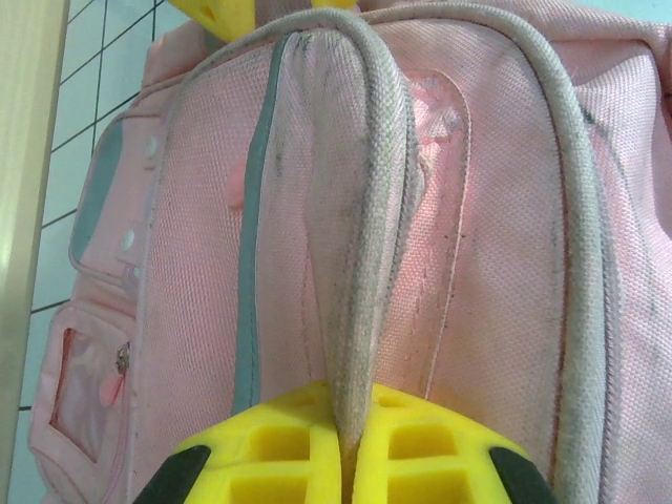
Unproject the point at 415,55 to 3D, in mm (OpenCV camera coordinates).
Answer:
(23, -56, 117)

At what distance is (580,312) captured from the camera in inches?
3.18

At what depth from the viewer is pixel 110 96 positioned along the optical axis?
0.46m

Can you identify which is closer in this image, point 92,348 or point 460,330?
point 460,330

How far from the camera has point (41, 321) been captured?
43.5cm

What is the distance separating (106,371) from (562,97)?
255 mm

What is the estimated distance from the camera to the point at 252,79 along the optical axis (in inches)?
5.12

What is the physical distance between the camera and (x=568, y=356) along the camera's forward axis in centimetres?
8.0

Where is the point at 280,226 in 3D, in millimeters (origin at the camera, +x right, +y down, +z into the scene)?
(-14, -7, 110)

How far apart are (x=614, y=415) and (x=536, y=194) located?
0.05m

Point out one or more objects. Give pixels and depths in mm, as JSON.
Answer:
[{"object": "grey strip", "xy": [252, 263], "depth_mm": 117}]

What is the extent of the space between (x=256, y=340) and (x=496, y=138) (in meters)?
0.08

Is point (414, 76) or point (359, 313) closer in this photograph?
point (359, 313)

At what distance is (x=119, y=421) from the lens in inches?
8.77

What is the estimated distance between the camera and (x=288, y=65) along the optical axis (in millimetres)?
111

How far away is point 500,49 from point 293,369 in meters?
0.10

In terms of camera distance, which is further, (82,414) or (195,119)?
(82,414)

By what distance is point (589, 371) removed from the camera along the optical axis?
79 millimetres
